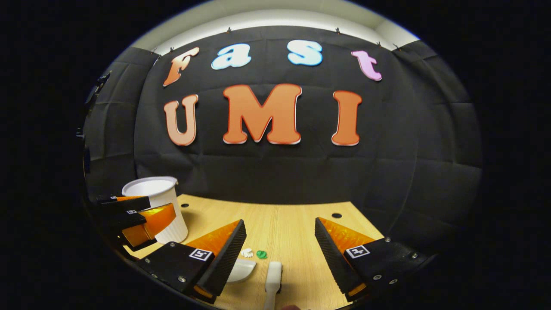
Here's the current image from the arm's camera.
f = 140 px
Q: Which one is deeper in the image, point x=227, y=257 or point x=279, y=195?
A: Point x=279, y=195.
Q: Depth estimate for point x=257, y=109, please.
A: About 21.9 in from the camera.
Q: Estimate the camera's range to point x=295, y=85.
A: 20.4 in.
Q: Please determine how far apart point x=191, y=230 and point x=295, y=85 are.
A: Straight line: 31.5 in.
